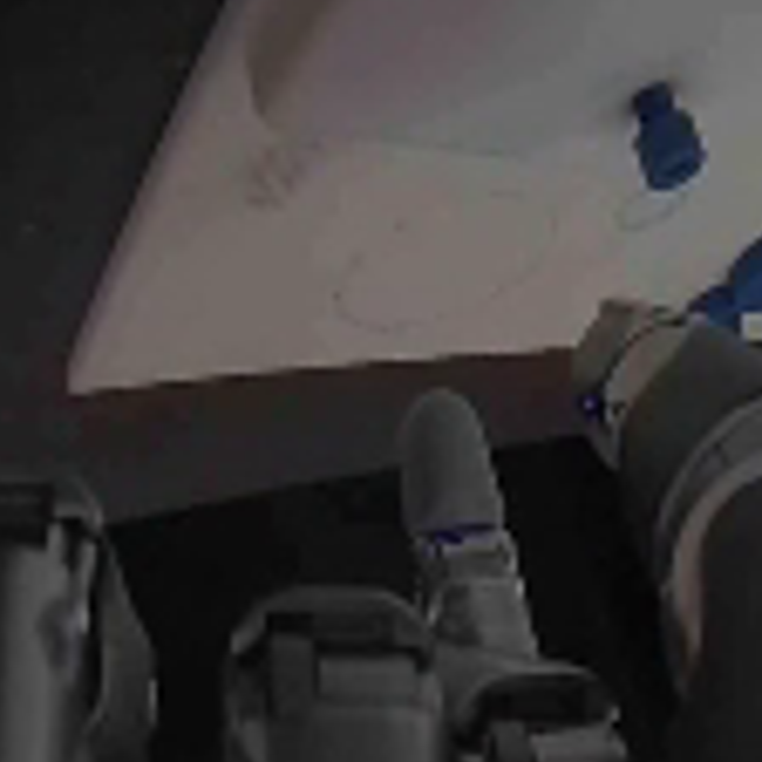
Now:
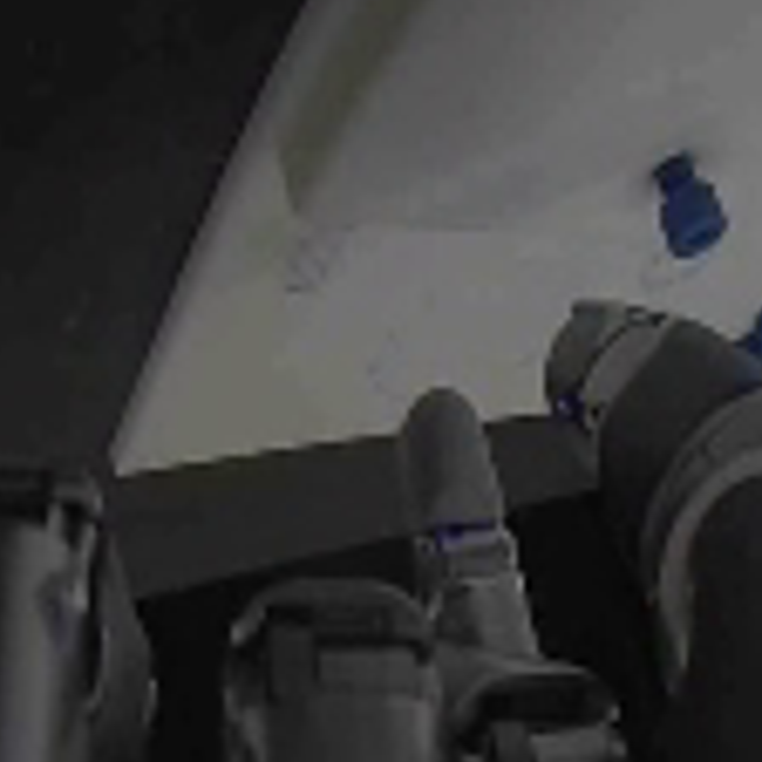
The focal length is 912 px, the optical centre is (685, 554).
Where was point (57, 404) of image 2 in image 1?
[17, 318]
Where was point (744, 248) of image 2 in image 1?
[721, 188]
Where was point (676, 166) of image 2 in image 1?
[656, 96]
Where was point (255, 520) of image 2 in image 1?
[214, 449]
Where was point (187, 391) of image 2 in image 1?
[147, 303]
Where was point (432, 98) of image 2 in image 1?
[405, 5]
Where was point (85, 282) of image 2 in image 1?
[43, 188]
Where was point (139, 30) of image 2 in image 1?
out of view
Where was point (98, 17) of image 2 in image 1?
out of view
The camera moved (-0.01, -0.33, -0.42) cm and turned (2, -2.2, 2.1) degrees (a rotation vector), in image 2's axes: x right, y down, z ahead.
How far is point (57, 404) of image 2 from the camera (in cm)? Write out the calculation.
In image 1: (17, 318)
Lens distortion: too large to triangulate
Estimated depth ≈ 18.0 cm
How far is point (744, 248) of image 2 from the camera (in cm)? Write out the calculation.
In image 1: (721, 188)
Lens distortion: too large to triangulate
Estimated depth ≈ 27.6 cm
